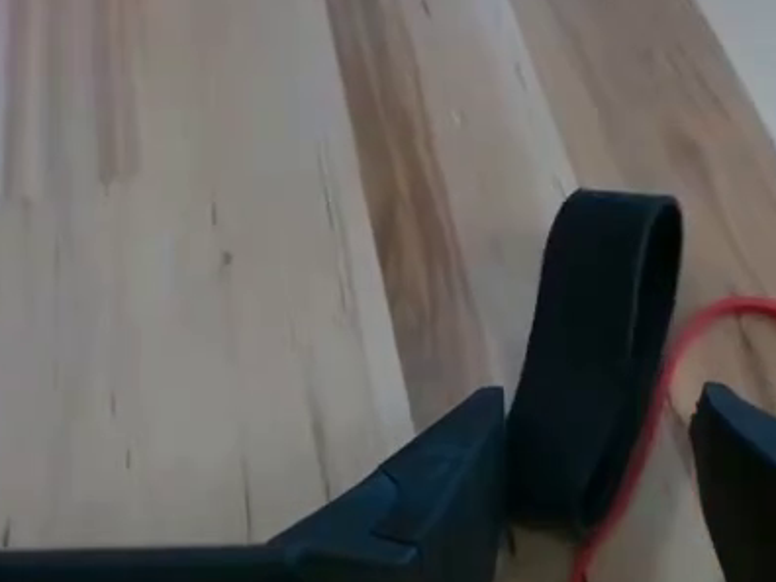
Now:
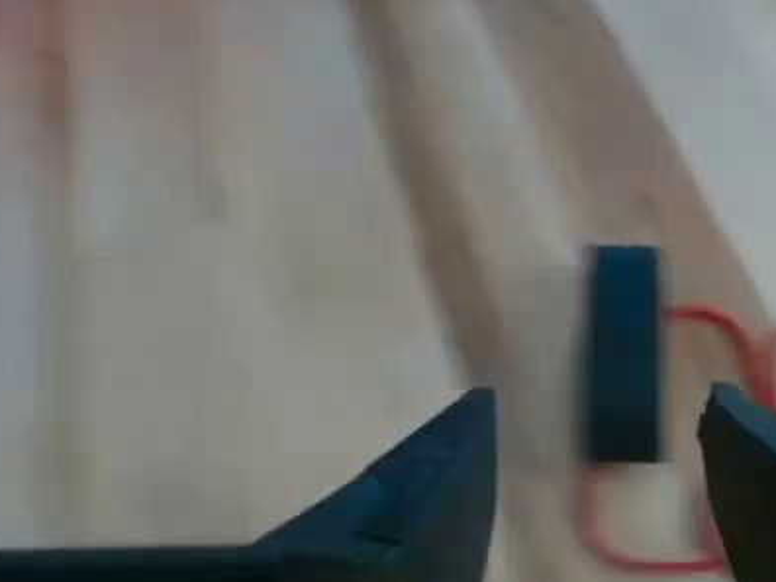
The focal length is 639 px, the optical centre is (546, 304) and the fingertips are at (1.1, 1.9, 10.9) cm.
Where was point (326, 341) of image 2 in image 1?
[233, 333]
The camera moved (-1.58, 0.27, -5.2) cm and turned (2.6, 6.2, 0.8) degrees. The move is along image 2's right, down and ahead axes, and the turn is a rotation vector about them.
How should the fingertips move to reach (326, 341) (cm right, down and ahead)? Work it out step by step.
Match in image 1: (233, 333)
Lens distortion: small
Corrected for the turn = (233, 333) rotated by (-2.6, -6.2, -0.8) degrees = (142, 370)
Disparity in x = 142 - 326 = -184 px
Pixels from centre = 142 - 546 = -404 px
Depth = (focal length × move right - pixels from centre × move ahead) / disparity = (639 × (-1.58) - (-404) × (-5.2)) / (-184) = (-1009.62 - 2100.8) / (-184) = -3110.42 / (-184) = 16.9 cm
Right of the camera = (x - centre x) × depth / focal length = (326 - 546) × 16.9 / 639 = -5.8 cm
Down from the camera = (y - centre y) × depth / focal length = (341 - 304) × 16.9 / 639 = 1.0 cm
Offset = (right, down, depth) - fingertips = (-5.8, 1.0, 16.9) - (1.1, 1.9, 10.9) = (-6.9, -0.9, 6.0) cm
Is that point where the fingertips would close? no
